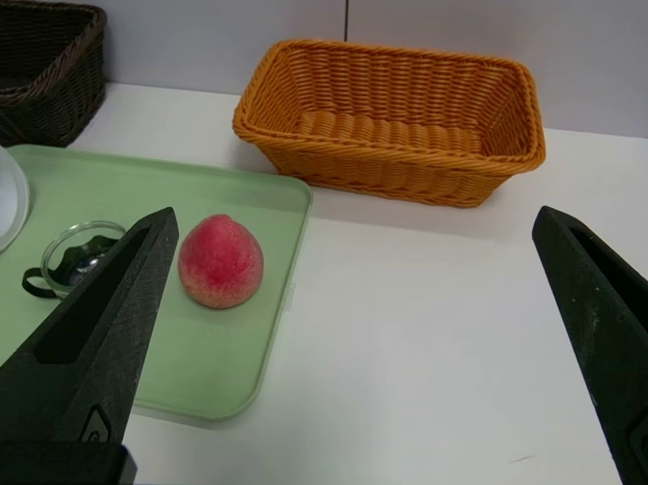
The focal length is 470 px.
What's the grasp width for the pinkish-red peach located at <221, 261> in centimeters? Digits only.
7.3
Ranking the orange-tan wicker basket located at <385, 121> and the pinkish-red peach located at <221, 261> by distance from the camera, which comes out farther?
orange-tan wicker basket
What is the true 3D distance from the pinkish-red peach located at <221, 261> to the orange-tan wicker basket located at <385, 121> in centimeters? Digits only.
31.0
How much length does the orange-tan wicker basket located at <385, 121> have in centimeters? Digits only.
29.2
